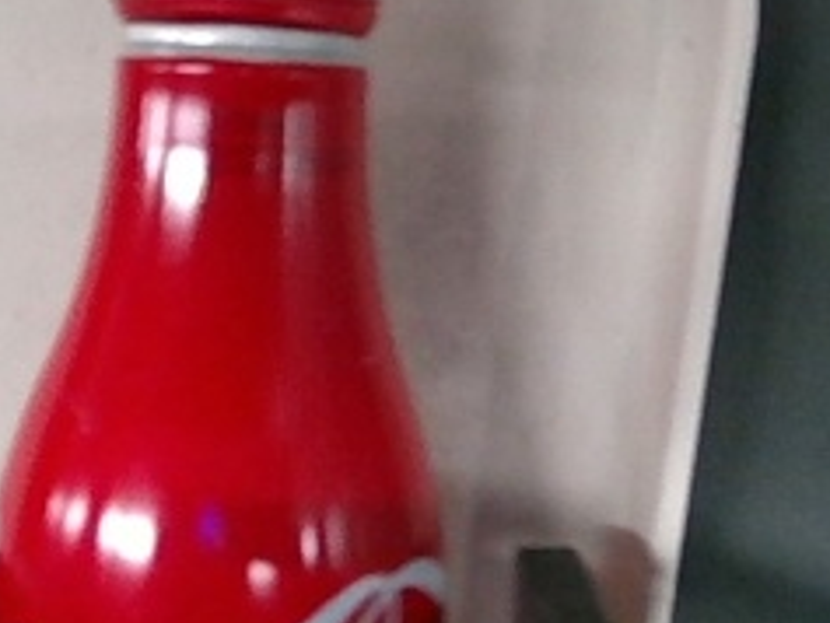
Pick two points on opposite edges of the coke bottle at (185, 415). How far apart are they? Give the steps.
Physical span ≈ 4.2 cm
Edges: (30, 413), (418, 420)
Span in pixels = √((418 − 30)² + (420 − 413)²) = 388 px
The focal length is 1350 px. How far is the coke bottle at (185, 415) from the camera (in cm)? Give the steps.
Depth = focal length × physical span ÷ span in pixels = 1350 × 4.2 ÷ 388 = 14.6 cm
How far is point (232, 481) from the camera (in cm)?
13.3
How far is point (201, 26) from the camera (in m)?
0.142
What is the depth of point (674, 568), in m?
0.169
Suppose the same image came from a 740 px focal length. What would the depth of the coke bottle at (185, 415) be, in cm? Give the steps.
Depth = focal length × physical span ÷ span in pixels = 740 × 4.2 ÷ 388 = 8.0 cm
